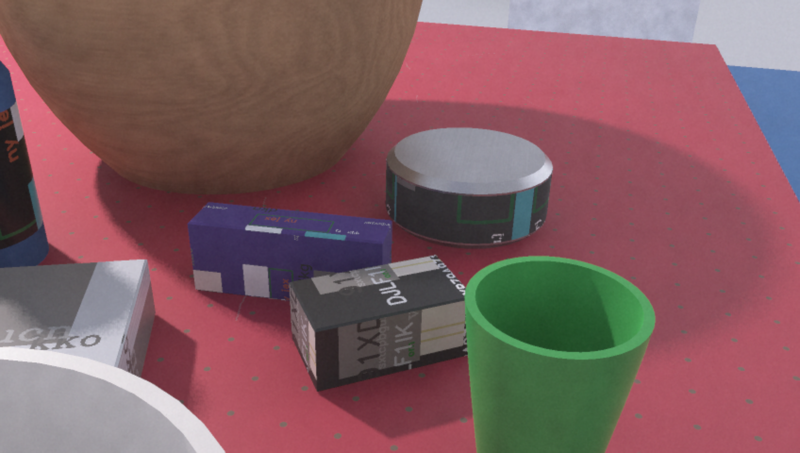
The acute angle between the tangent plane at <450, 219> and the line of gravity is 0°.
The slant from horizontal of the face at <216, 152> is 58°.
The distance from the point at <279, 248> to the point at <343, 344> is 2.5in.
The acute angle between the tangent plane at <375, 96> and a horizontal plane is 64°.
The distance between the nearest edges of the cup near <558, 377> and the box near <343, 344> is 1.5in.
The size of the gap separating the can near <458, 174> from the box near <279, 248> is 1.7in.
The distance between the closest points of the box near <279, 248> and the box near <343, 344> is 0.2in.
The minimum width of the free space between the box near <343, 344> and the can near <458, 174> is 2.1in.
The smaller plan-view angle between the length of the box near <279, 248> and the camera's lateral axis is 10°.
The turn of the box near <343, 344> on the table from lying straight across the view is 22°.
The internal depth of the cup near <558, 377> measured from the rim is 2.3in.
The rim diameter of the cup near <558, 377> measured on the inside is 1.8in.
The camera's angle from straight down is 63°.
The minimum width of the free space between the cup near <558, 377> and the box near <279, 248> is 3.1in.
